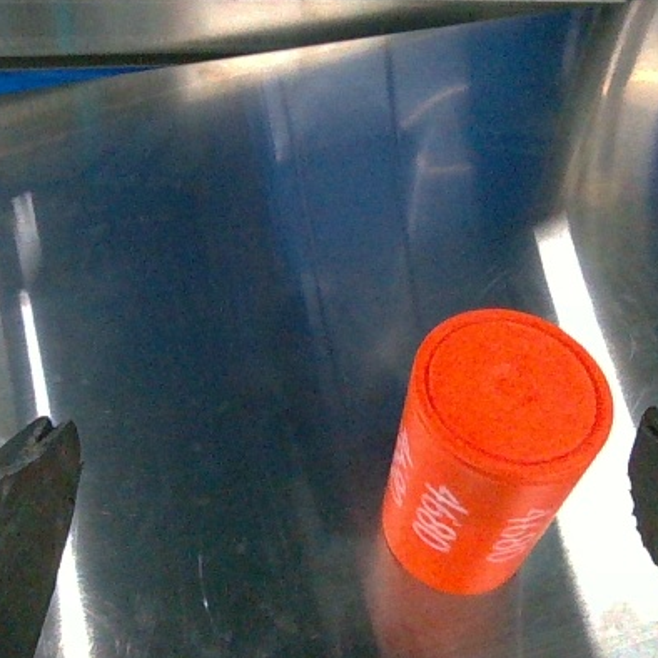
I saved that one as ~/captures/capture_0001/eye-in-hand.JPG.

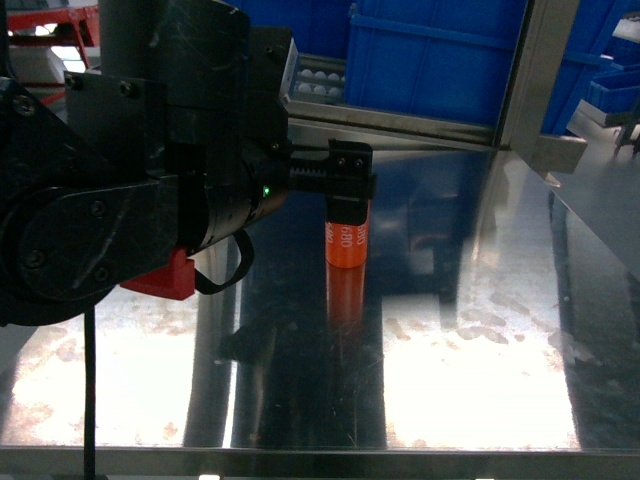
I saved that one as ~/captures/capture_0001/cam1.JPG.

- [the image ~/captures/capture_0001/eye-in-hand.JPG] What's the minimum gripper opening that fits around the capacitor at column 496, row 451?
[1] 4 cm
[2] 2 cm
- [1]
